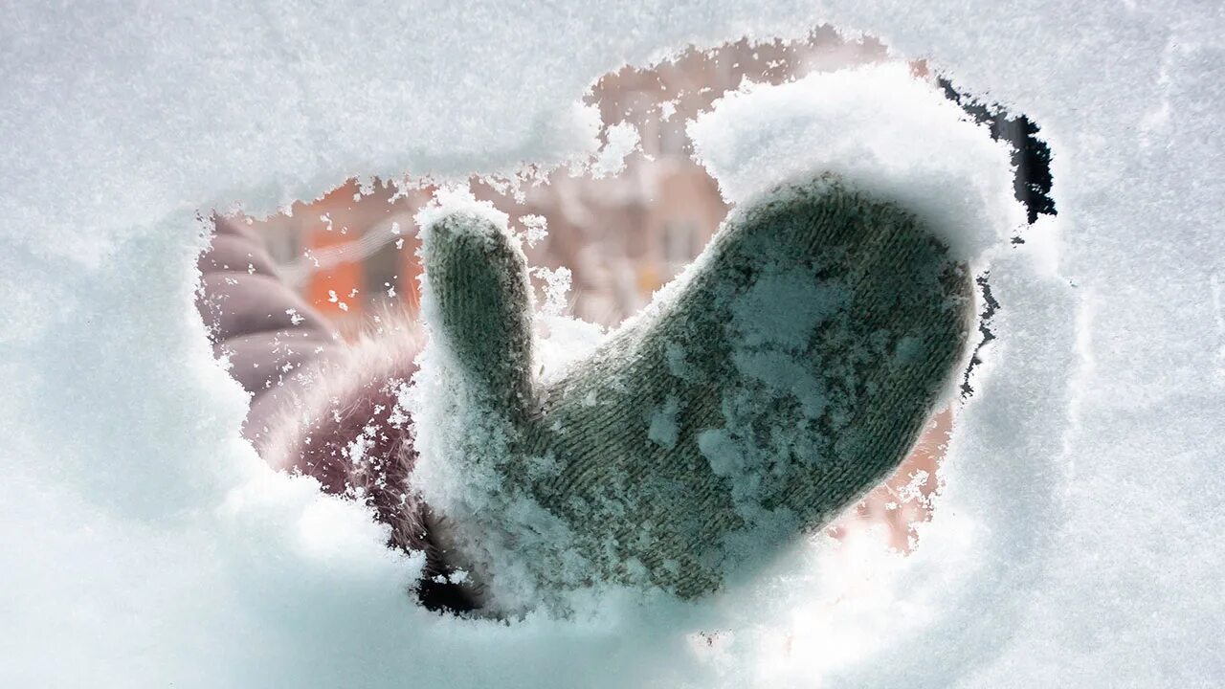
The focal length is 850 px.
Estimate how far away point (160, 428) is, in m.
0.322
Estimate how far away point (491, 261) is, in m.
0.272
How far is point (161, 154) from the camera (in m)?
0.293
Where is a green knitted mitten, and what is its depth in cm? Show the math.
Position in the image: (682, 397)
Opposite edges: (423, 491), (967, 300)
Size in pixels = √((967 − 423)² + (491 − 300)²) = 577 px
Actual size ≈ 20.0 cm
Depth = focal length × actual size / size in pixels = 850 × 20.0 / 577 = 29.5 cm
